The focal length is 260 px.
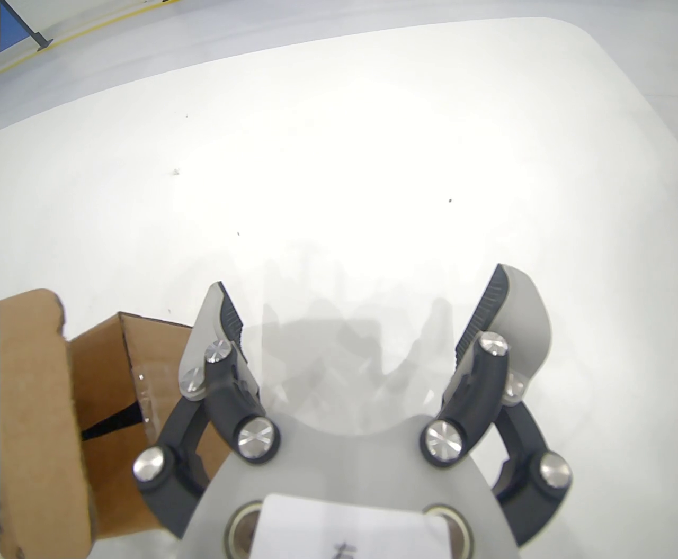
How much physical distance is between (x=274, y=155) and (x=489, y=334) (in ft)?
0.745

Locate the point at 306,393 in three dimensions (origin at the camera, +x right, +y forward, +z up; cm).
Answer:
(-2.4, 15.8, -7.6)

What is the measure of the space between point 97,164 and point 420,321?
1.205 feet

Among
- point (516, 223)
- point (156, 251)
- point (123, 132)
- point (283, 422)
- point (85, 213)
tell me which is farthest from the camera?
point (123, 132)

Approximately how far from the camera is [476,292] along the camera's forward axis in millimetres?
170

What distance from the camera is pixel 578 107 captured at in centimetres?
21.8

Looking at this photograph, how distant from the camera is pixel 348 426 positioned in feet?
0.489

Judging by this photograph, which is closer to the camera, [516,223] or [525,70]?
[516,223]

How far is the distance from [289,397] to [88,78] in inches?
112.81

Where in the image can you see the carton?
[106, 403]

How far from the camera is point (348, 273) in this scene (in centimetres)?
18.4

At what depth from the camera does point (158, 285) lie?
196mm

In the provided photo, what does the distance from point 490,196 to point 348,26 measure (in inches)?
75.58

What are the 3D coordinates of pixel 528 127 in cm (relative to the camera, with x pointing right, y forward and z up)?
(15.7, 21.5, 12.5)

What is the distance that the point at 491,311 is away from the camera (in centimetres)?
8.7

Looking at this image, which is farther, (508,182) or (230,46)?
(230,46)

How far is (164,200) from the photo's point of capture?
8.93 inches

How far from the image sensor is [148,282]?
0.197 meters
